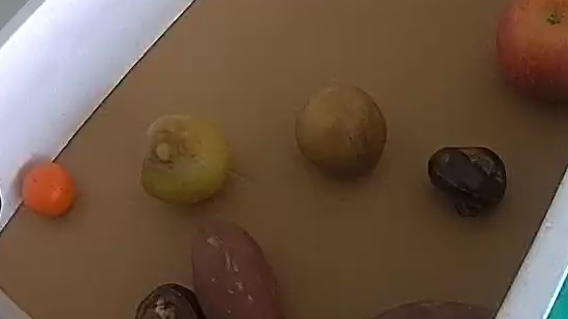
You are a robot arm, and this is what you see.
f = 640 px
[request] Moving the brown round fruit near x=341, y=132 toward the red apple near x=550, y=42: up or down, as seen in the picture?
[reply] Up
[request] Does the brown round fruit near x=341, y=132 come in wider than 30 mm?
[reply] Yes
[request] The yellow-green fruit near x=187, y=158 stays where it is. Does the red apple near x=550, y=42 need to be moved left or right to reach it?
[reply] Left
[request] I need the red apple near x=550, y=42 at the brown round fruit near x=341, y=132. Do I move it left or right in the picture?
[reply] Left
